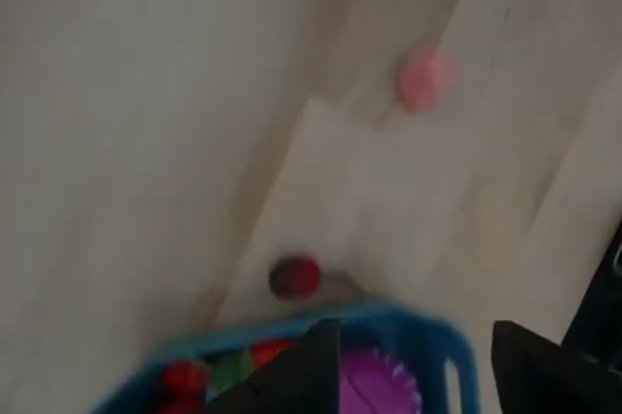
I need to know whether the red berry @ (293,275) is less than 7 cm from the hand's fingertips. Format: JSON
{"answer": false}
